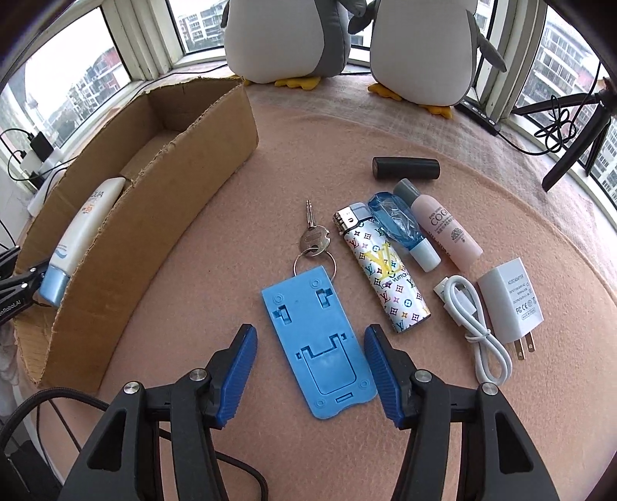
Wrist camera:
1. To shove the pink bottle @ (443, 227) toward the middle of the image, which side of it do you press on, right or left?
right
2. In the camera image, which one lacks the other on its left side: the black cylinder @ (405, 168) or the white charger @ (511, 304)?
the black cylinder
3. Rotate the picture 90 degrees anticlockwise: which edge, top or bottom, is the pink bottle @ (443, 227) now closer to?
top
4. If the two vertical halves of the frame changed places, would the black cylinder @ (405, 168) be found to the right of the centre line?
no
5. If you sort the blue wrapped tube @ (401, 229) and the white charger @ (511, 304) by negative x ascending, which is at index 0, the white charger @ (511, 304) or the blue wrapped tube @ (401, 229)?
the white charger
